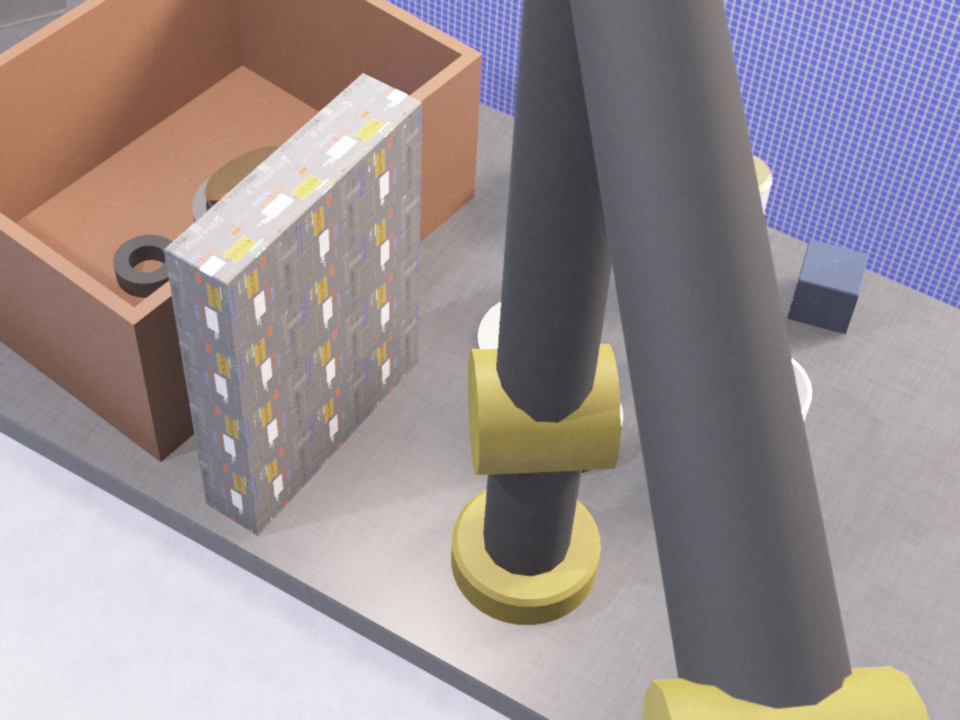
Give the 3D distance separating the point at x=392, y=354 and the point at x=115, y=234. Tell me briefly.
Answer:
Approximately 1 foot.
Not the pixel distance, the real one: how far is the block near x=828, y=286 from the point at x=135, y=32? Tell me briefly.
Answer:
Estimated: 2 feet.
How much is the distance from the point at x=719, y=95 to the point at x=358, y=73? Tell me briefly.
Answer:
About 3 feet, straight-line.
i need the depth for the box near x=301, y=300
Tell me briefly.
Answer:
Roughly 4 feet from the viewpoint.
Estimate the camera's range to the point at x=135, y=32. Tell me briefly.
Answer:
The depth is 5 feet.
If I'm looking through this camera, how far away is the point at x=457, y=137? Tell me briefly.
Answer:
Roughly 5 feet.
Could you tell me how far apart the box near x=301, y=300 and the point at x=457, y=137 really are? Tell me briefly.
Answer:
Around 1 foot.
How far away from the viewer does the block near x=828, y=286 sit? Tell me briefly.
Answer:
The depth is 4 feet.
